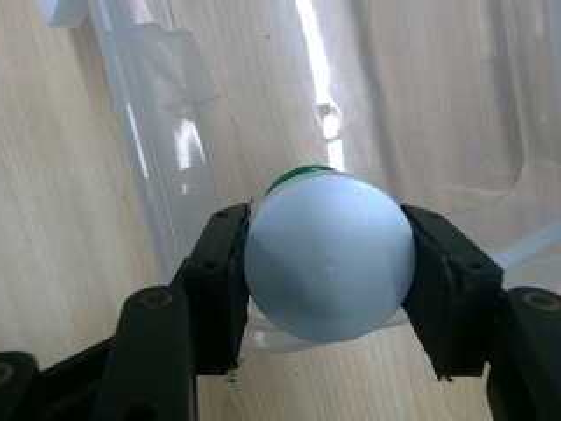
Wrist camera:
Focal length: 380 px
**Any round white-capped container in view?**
Yes

